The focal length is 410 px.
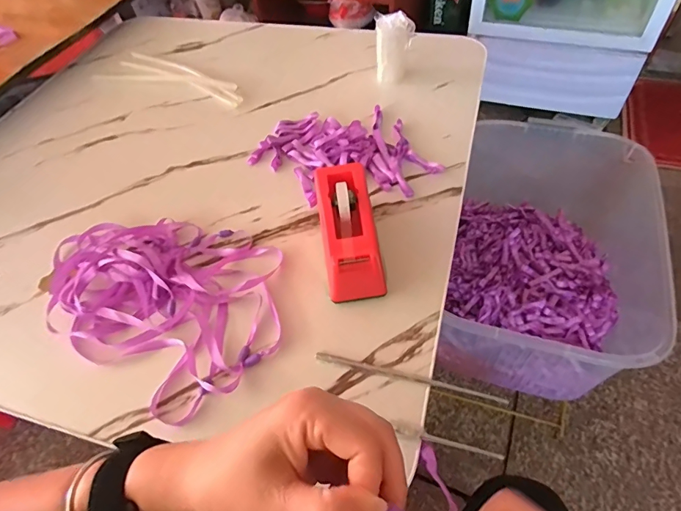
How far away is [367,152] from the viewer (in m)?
0.576

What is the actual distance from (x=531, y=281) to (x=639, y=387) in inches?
23.95

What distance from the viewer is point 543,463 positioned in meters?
0.969

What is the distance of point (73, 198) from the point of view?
1.966ft

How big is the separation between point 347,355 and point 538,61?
5.229ft

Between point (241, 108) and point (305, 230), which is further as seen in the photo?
point (241, 108)

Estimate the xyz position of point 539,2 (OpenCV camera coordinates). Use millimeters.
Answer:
(755, -958, 1536)

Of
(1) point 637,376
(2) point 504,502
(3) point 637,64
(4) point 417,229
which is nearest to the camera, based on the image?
(2) point 504,502

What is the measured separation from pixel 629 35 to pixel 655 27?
0.242ft

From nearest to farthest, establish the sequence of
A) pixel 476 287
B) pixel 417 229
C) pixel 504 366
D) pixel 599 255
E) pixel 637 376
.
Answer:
pixel 417 229 → pixel 504 366 → pixel 476 287 → pixel 599 255 → pixel 637 376

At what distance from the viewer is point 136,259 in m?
0.477

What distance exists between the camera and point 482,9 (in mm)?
1461

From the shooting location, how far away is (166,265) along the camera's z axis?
0.487 m

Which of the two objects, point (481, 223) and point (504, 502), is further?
point (481, 223)

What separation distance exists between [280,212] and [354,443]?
38.4 centimetres

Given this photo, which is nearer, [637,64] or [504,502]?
[504,502]

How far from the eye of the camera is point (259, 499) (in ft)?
0.621

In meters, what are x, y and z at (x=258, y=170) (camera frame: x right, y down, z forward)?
(-0.117, -0.122, 0.598)

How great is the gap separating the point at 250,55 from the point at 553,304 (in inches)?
29.10

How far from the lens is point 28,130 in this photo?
724 millimetres

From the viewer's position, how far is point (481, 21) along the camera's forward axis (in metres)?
1.494

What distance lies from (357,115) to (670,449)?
3.522 feet

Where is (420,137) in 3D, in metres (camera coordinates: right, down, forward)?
(0.121, -0.177, 0.614)
